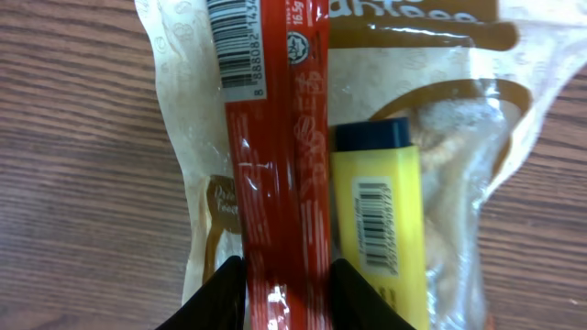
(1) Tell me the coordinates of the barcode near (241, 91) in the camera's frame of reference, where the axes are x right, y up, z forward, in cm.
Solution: (-1.3, 2.0, 8.1)
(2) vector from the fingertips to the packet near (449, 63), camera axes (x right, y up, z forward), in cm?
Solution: (5.7, 7.0, 1.0)
